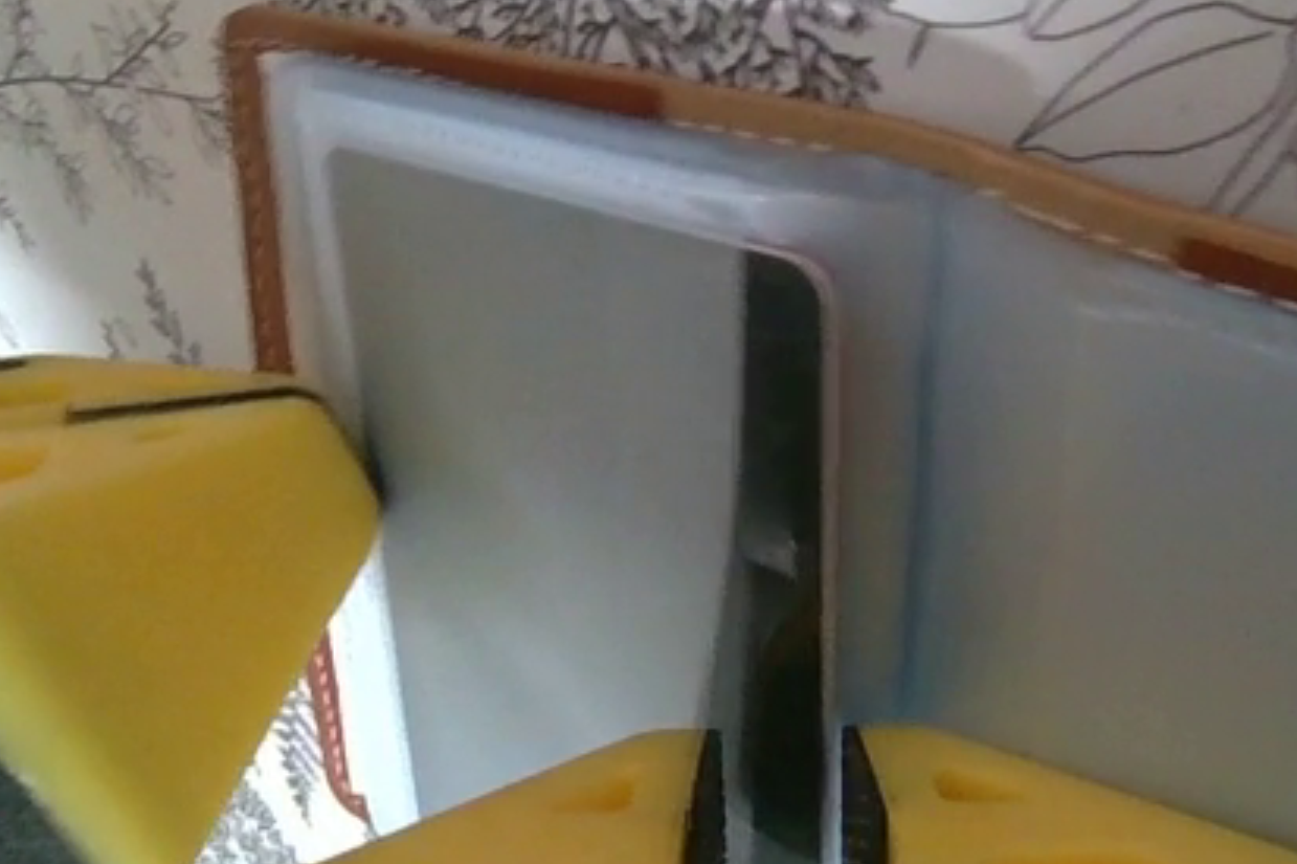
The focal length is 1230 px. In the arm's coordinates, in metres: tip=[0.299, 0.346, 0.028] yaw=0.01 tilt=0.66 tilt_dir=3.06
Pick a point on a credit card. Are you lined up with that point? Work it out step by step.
Credit card: at (783, 472)
Going straight down, the gripper lands at: (791, 773)
Offset right in the picture: about -0.001 m
Offset up in the picture: about 0.025 m
Picture right, in the arm's axes = (cos(yaw), sin(yaw)) = (cos(0.01), sin(0.01)) = (1.000, 0.010)
Picture up, in the arm's axes = (-sin(yaw), cos(yaw)) = (-0.010, 1.000)
Move = offset right * picture right + offset up * picture up = -0.001 * (1.000, 0.010) + 0.025 * (-0.010, 1.000) = (-0.001, 0.025) m
New position = tip + move = (0.299, 0.346) + (-0.001, 0.025) = (0.298, 0.371) m
Distance to move = sqrt((-0.001)^2 + 0.025^2) = 0.025 m
Lined up (within 0.02 m)? 0.025 >= 0.02, so no
